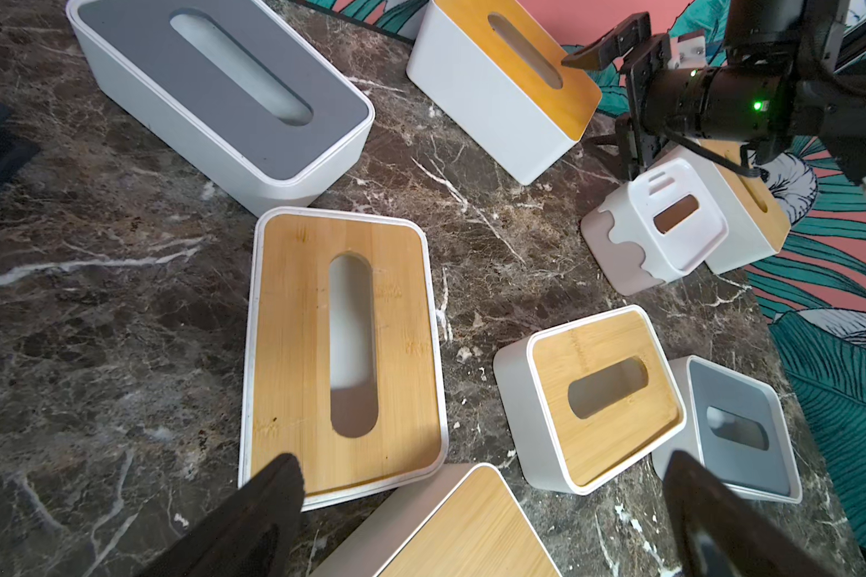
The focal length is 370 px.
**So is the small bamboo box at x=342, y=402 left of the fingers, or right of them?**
That's left.

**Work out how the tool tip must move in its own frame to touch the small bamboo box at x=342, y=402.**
Move the gripper 0.090m to the left, 0.101m down and 0.117m forward.

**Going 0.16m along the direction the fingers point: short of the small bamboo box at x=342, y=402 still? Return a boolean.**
false

